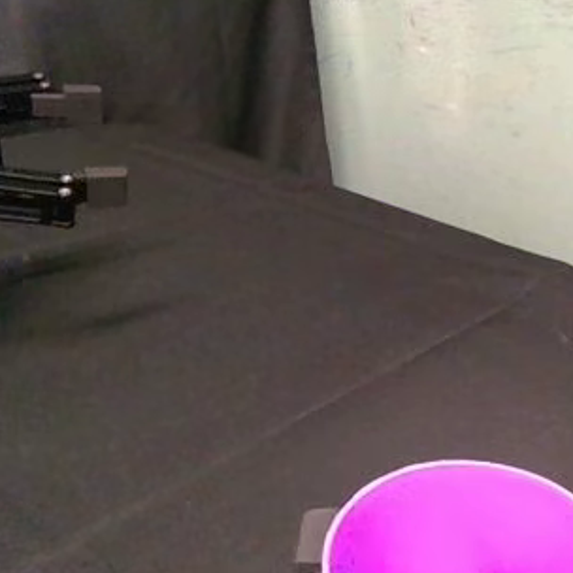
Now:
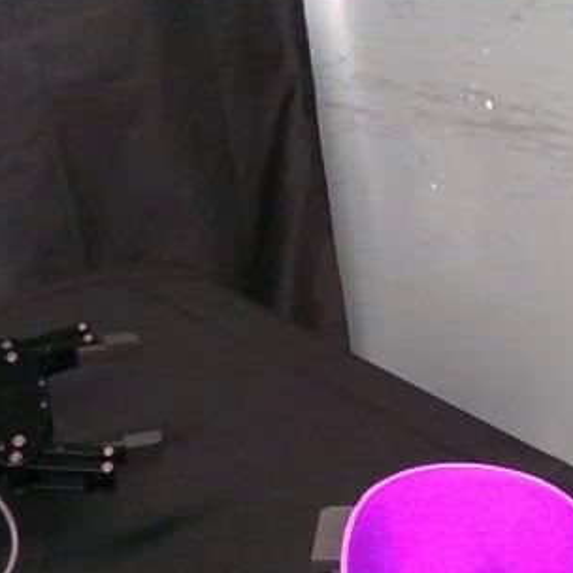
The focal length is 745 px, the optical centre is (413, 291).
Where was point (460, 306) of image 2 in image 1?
[452, 180]
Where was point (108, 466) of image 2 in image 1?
[66, 191]
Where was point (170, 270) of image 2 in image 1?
[145, 129]
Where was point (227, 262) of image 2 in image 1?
[206, 130]
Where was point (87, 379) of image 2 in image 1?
hidden
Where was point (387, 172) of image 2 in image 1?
[375, 41]
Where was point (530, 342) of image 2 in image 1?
[525, 211]
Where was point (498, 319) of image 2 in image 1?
[491, 190]
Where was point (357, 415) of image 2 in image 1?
[345, 232]
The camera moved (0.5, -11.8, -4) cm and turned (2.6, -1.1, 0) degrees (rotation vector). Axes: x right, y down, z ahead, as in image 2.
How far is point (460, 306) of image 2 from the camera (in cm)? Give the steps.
Same point in image 1: (452, 180)
Lens distortion: small
Without the rotation = (452, 180) rotated by (-2.6, 1.1, 0) degrees = (466, 214)
Disparity in y = 214 - 306 = -92 px
Pixels from centre = 214 - 291 = -77 px
Depth = (focal length × move down - pixels from centre × move ahead) / disparity = (745 × (-11.8) - (-77) × (-4)) / (-92) = (-8791 - 308) / (-92) = -9099 / (-92) = 98.9 cm
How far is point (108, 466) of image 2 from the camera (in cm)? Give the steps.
Same point in image 1: (66, 191)
Lens distortion: small
Without the rotation = (66, 191) rotated by (-2.6, 1.1, 0) degrees = (85, 226)
Disparity in y = 226 - 466 = -240 px
Pixels from centre = 226 - 291 = -65 px
Depth = (focal length × move down - pixels from centre × move ahead) / disparity = (745 × (-11.8) - (-65) × (-4)) / (-240) = (-8791 - 260) / (-240) = -9051 / (-240) = 37.7 cm
